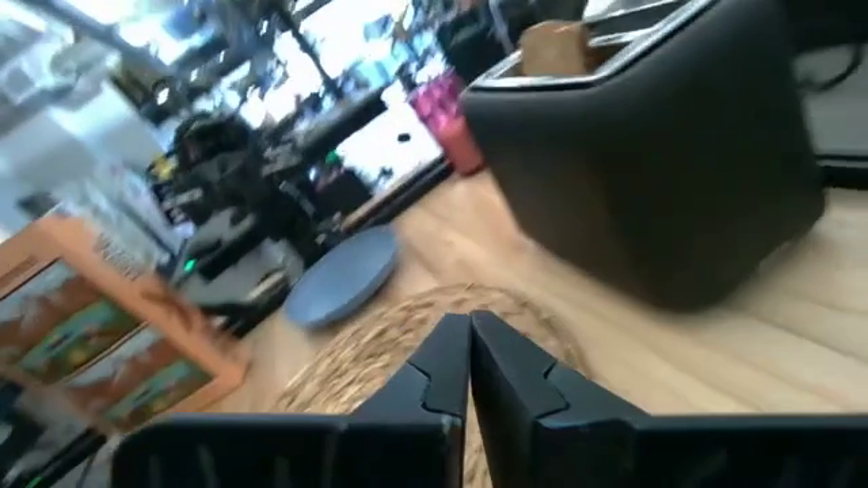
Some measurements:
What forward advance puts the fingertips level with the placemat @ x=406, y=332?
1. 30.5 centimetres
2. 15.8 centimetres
1
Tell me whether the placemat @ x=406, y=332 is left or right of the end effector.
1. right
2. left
2
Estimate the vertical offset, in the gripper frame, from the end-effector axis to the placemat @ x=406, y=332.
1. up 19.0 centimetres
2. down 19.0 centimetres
2
